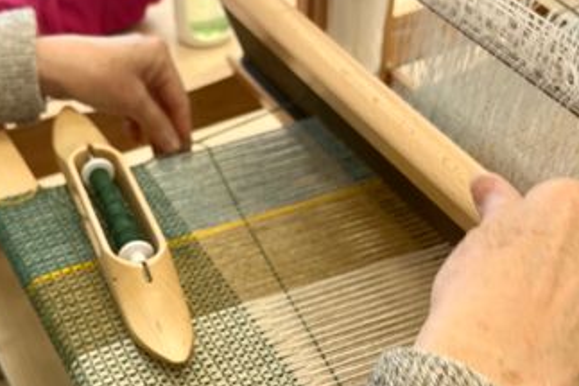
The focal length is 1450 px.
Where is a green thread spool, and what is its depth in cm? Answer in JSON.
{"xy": [115, 212], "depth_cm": 124.1}
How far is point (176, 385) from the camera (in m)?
1.13
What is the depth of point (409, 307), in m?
1.20
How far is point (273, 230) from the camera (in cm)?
127.6
